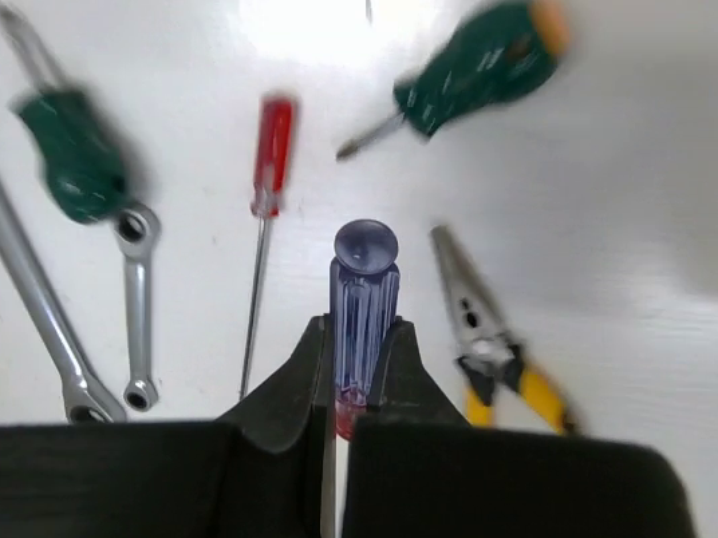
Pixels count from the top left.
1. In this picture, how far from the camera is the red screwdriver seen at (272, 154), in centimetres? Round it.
It's about 23 cm away.
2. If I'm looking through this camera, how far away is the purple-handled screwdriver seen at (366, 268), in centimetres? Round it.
Looks like 13 cm.
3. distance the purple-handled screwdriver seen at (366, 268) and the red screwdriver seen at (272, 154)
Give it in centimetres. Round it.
I get 12 cm.
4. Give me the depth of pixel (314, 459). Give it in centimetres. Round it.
About 7 cm from the camera.
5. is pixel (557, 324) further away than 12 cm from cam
Yes.
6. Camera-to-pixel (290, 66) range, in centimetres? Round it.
The depth is 21 cm.
